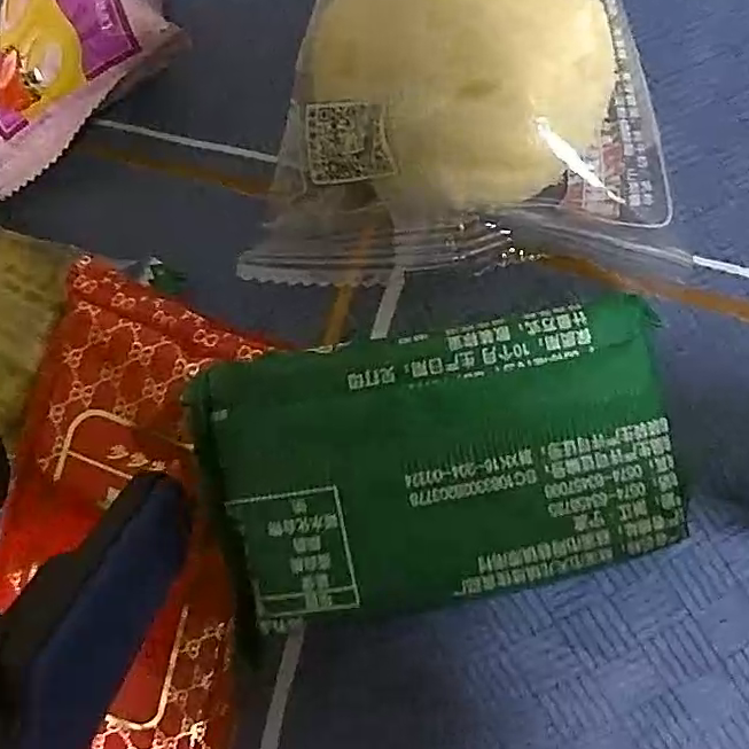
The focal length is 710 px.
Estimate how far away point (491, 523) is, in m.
0.097
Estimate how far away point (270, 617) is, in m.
0.093
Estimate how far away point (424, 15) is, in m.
0.114
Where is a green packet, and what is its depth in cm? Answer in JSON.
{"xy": [387, 475], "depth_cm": 9.8}
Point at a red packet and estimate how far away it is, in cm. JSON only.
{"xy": [125, 351], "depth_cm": 12.1}
